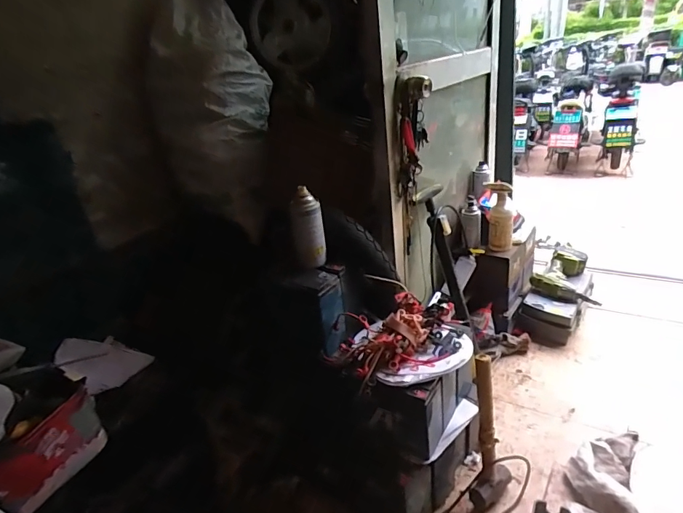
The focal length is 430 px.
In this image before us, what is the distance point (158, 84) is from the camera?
1.396 m

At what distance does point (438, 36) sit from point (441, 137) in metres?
0.272

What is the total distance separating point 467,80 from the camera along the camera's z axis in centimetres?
128.6

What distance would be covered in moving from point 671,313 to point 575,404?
66.7cm

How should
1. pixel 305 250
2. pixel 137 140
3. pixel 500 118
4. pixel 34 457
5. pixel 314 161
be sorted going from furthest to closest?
pixel 500 118, pixel 137 140, pixel 314 161, pixel 305 250, pixel 34 457

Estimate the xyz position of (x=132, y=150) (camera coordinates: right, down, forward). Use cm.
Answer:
(-64.2, -32.6, 131.0)

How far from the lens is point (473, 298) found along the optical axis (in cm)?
138.8

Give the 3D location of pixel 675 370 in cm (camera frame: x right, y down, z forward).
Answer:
(100.3, 34.3, 128.0)

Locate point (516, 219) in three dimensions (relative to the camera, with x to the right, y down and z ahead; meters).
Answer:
(0.612, -0.130, 1.494)

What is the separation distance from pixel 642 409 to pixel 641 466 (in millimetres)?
211

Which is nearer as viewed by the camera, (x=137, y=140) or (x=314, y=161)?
(x=314, y=161)

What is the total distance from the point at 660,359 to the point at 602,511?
2.216 feet

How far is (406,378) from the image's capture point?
2.715ft

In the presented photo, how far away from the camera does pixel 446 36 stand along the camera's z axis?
1189mm

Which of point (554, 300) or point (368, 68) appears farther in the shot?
point (554, 300)

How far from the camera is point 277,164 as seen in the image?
4.008 feet

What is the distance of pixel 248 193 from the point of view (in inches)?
48.97

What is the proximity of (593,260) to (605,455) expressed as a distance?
1344 millimetres

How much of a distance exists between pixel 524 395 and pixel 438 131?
809mm

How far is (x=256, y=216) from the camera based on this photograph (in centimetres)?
125.5

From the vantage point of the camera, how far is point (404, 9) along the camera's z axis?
3.226ft

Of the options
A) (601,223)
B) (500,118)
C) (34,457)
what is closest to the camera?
(34,457)

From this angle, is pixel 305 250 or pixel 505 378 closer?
pixel 305 250
